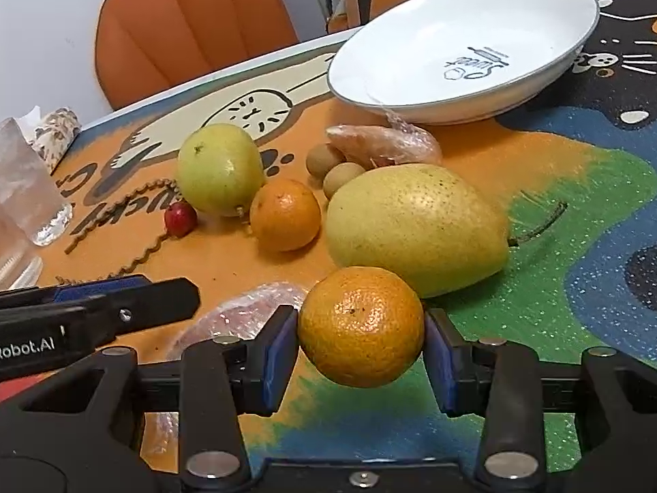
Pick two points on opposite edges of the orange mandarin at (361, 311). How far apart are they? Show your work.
True size: about 3.3 cm
Opposite edges: (358, 387), (364, 267)
Apparent size = sqrt((364 - 358)^2 + (387 - 267)^2) = 120 px
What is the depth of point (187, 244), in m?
0.346
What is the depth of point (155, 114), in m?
0.610
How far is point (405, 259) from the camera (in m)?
0.201
